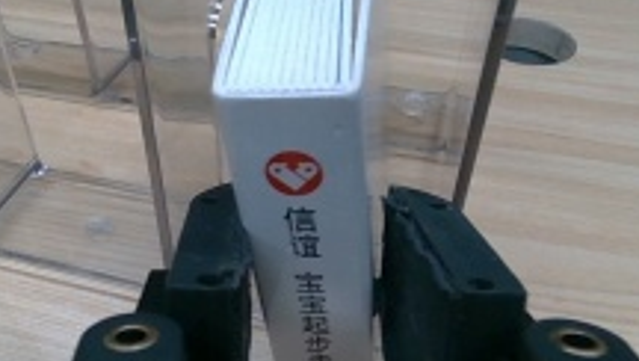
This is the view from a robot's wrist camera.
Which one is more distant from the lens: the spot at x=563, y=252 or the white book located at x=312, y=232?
The spot at x=563, y=252.
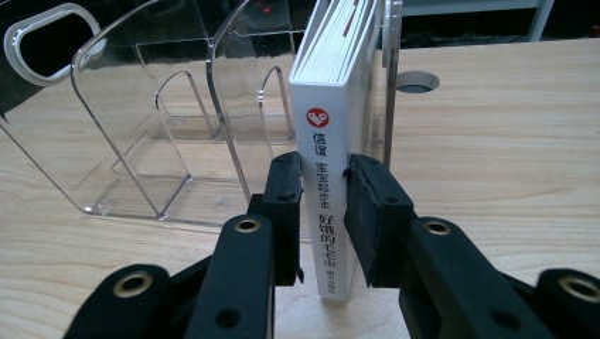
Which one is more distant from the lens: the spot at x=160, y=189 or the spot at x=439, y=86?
The spot at x=439, y=86.
